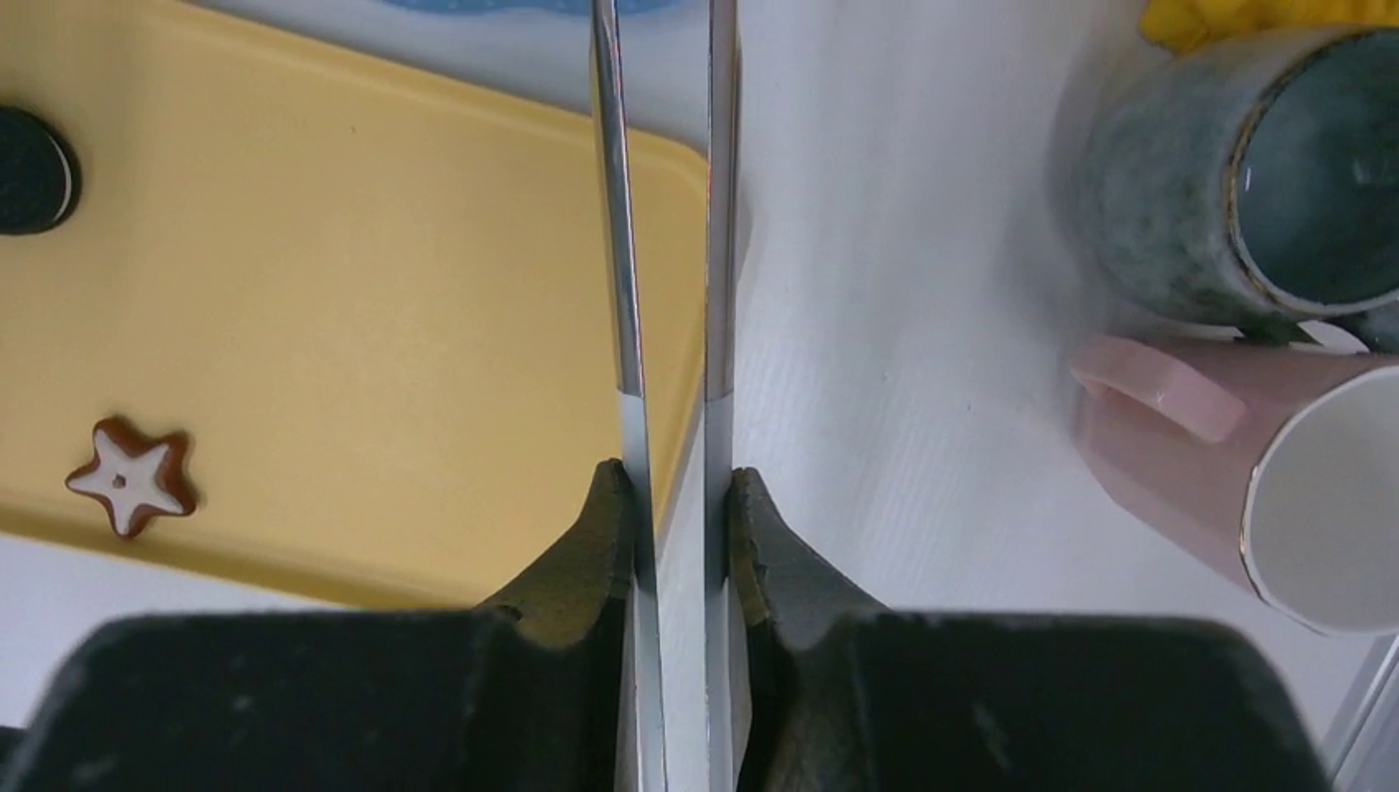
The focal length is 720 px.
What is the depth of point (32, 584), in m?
0.309
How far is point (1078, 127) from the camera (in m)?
0.281
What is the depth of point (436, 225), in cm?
28.0
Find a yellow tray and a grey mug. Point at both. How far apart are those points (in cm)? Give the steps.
Yellow tray: pixel (312, 289), depth ≈ 28.3 cm
Grey mug: pixel (1236, 202), depth ≈ 20.5 cm
Offset in the image plane ≈ 31.0 cm
Depth offset = 28.3 − 20.5 = 7.8 cm
Distance = √(offset in the image plane² + depth offset²) = √(31.0² + 7.8²) = 32.0 cm
